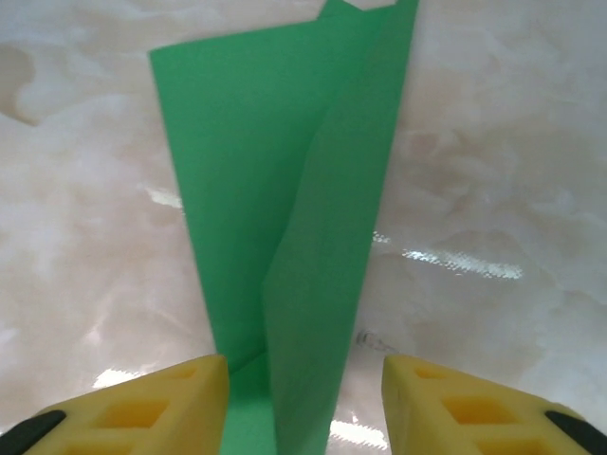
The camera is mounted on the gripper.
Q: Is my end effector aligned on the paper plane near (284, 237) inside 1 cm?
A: No.
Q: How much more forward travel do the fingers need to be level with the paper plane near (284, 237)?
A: About 1.5 in along the axis.
